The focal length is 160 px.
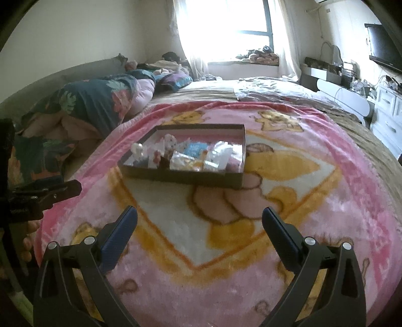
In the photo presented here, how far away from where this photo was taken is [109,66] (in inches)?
55.86

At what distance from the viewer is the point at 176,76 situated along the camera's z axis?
4.315ft

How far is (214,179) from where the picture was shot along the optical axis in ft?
0.95

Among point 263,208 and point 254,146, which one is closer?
point 263,208

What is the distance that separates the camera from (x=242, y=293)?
0.14 meters

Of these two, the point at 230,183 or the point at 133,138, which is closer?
the point at 230,183

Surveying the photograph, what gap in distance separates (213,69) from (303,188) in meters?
2.80

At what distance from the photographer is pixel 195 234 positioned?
0.727 feet

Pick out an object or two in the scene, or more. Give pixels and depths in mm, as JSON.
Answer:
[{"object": "packets", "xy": [185, 158], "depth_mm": 324}, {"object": "blanket", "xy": [314, 181], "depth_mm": 265}]

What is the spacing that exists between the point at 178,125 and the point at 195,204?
0.31 metres

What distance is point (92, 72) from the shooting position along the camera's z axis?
1.21 m

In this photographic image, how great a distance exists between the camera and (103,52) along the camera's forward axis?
4.526 ft

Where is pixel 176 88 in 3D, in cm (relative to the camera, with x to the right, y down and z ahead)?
(-20.5, -67.9, 123.5)

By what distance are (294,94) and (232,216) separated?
105.0 centimetres

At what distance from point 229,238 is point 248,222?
4.2 cm

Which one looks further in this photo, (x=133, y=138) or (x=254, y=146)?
(x=133, y=138)

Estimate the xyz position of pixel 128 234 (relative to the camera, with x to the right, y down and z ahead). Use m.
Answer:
(-0.050, 0.048, 0.093)

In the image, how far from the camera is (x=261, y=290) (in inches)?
5.23
